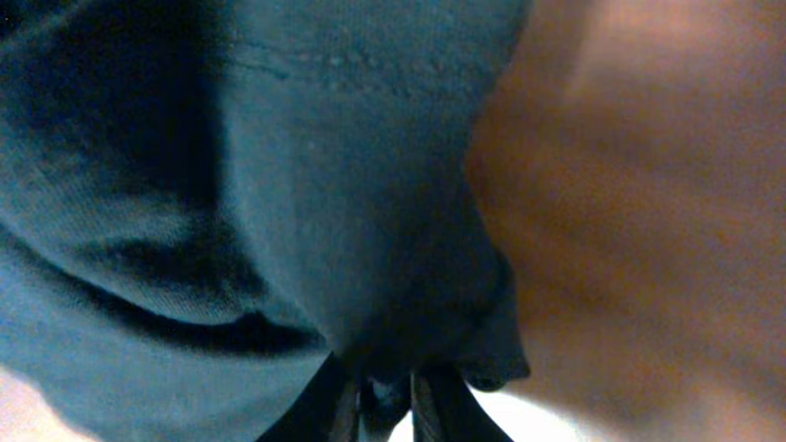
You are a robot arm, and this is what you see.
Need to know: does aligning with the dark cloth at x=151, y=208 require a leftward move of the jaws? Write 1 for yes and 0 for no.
1
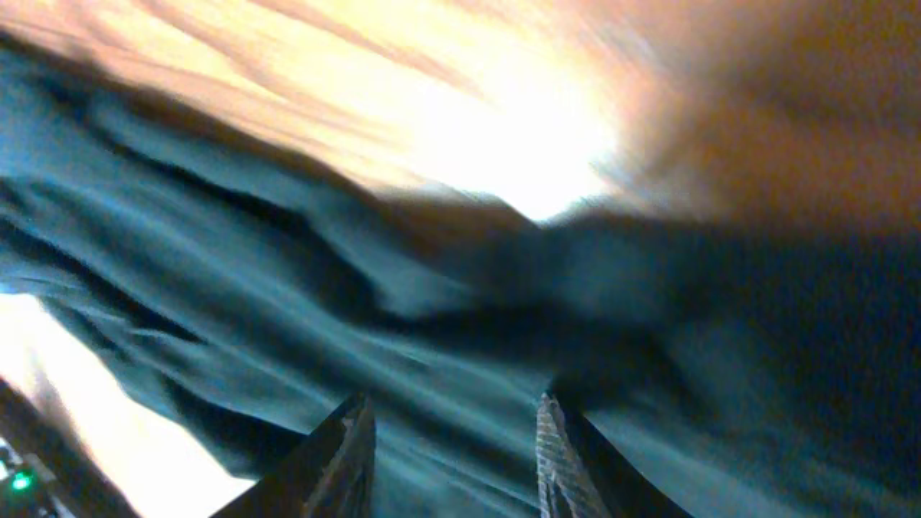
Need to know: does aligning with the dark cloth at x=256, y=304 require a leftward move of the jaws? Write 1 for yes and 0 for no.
1
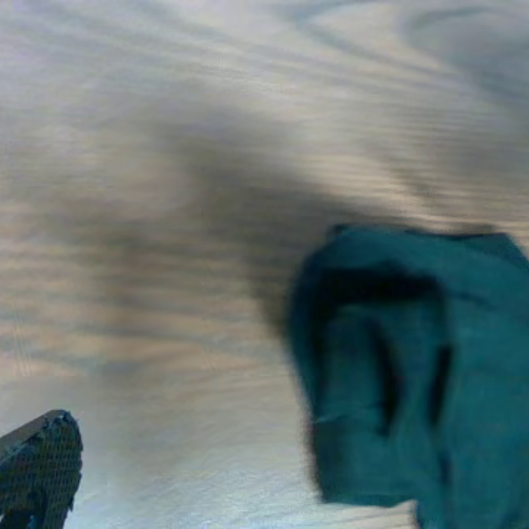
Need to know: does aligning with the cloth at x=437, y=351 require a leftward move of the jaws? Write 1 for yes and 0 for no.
0
